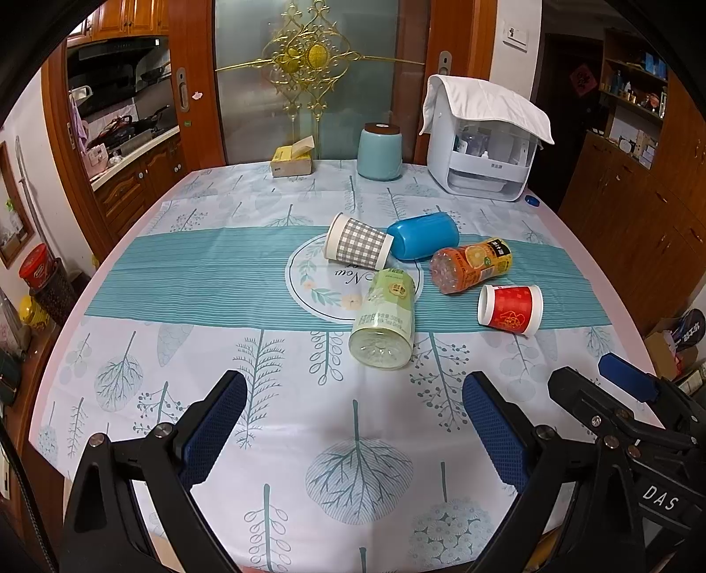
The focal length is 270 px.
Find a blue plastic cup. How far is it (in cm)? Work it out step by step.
Location: (424, 235)
Edges: (419, 216), (428, 258)
Span in pixels = √((428 − 419)² + (258 − 216)²) = 43 px
True span ≈ 6.6 cm
Distance from the camera = focal length × true span / span in pixels = 270 × 6.6 / 43 = 41.4 cm
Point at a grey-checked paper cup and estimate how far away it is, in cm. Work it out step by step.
Location: (358, 243)
Edges: (327, 233), (388, 255)
Span in pixels = √((388 − 327)² + (255 − 233)²) = 65 px
True span ≈ 8.7 cm
Distance from the camera = focal length × true span / span in pixels = 270 × 8.7 / 65 = 36.1 cm
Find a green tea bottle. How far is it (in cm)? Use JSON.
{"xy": [386, 319], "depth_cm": 25.7}
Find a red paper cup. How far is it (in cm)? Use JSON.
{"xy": [510, 308], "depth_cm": 29.3}
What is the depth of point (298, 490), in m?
0.200
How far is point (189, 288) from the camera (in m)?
0.364
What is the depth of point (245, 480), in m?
0.201
